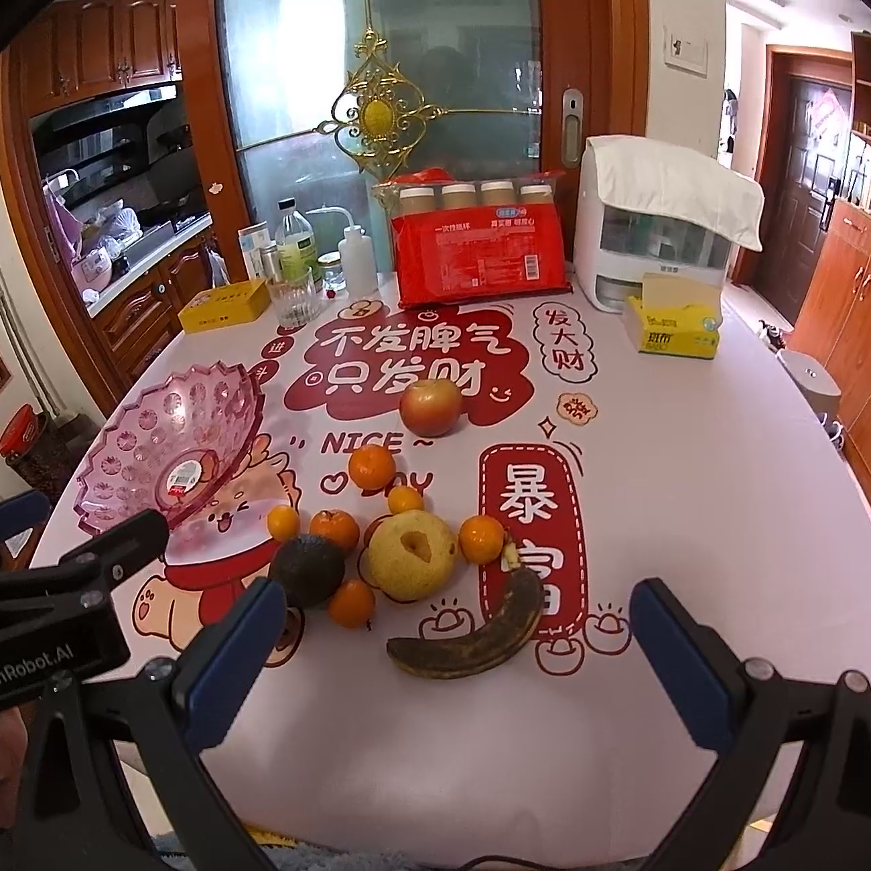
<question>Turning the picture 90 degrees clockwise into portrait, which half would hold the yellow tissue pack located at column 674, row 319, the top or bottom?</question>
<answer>bottom</answer>
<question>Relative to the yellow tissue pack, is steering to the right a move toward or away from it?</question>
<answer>toward</answer>
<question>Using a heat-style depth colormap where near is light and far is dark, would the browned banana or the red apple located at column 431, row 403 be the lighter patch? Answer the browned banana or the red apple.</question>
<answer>the browned banana</answer>
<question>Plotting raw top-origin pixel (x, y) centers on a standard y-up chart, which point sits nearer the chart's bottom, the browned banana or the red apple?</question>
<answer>the red apple</answer>
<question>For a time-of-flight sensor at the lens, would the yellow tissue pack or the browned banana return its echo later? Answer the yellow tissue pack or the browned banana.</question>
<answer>the yellow tissue pack</answer>
